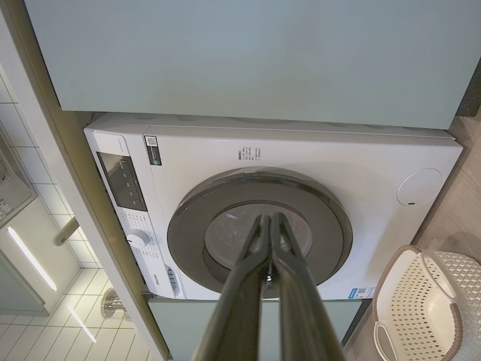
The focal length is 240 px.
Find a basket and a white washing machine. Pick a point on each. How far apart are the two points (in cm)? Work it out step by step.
Basket: at (462, 319), depth ~ 38.6 cm
White washing machine: at (199, 172), depth ~ 53.8 cm
Gap across the image ~ 53.1 cm
Depth gap = 53.8 - 38.6 = 15.2 cm
Straight-line distance = sqrt(gap across the image**2 + depth gap**2) = sqrt(53.1**2 + 15.2**2) = 55.2 cm
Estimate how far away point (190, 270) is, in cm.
68.8
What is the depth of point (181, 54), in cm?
41.7
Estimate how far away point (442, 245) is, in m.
0.637
